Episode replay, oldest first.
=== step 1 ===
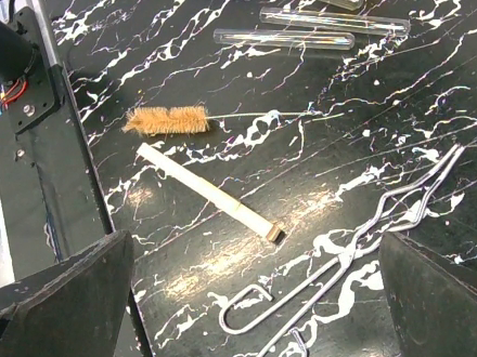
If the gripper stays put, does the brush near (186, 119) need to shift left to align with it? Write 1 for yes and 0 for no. 0
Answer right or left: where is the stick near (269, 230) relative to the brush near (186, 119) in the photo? right
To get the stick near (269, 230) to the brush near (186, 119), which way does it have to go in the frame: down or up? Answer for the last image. up
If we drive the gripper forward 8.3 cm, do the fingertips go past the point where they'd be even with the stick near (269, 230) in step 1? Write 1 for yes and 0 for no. 0
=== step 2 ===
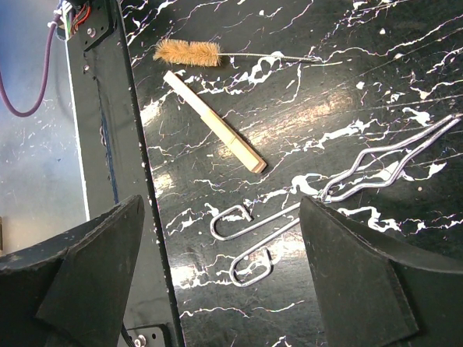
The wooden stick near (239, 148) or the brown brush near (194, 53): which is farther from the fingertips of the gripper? brown brush
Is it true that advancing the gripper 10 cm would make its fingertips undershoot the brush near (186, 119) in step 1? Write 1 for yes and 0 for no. 1
